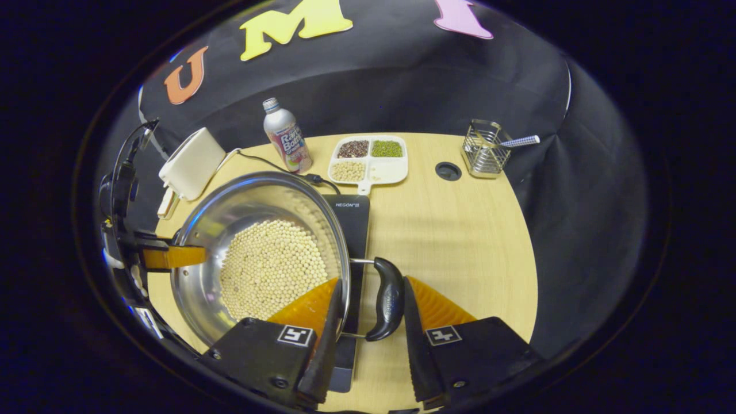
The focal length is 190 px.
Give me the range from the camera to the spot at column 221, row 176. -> 43.4 cm
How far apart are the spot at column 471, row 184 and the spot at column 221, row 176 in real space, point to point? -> 67.6 cm
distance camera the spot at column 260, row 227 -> 22.6 cm
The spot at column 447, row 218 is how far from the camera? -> 28.2 cm
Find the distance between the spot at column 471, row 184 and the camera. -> 31.4 cm
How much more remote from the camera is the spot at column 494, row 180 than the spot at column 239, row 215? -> 9.6 cm
